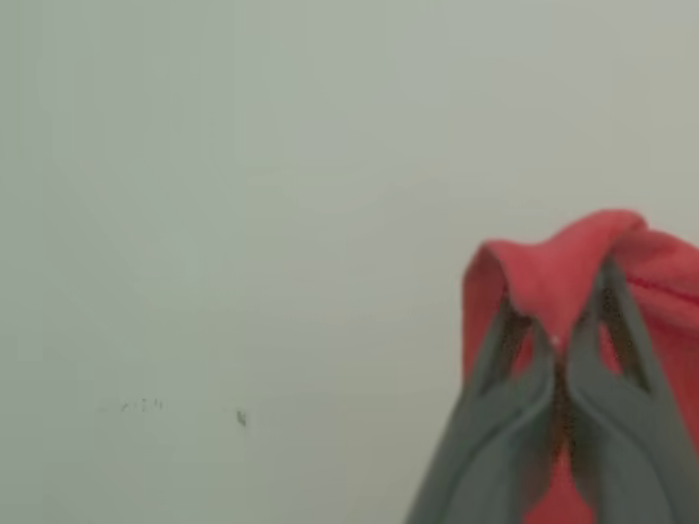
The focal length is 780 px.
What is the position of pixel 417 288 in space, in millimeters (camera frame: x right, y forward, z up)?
(32, 349, -12)

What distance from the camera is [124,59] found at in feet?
0.964

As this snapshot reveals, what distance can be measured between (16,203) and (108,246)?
32 millimetres

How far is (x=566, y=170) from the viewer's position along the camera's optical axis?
359 mm

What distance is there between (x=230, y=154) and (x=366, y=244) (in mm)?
66

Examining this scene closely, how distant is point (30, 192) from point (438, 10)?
0.164 meters

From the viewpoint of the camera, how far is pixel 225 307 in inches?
12.85

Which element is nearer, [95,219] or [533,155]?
[95,219]

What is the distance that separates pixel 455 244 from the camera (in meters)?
0.348

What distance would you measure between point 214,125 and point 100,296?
2.96 inches

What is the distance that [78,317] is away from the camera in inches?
12.29

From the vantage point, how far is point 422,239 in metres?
0.344

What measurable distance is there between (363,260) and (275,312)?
1.65 inches

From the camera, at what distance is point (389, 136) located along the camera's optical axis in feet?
1.071

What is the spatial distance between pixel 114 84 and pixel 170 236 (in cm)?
5.7

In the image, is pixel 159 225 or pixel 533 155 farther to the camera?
pixel 533 155

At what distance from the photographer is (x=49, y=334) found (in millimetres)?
311

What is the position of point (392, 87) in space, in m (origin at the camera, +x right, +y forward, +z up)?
(0.019, 0.321, 0.071)

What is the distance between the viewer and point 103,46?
0.291m

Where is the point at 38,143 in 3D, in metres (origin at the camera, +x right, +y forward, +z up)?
(-0.101, 0.293, 0.040)
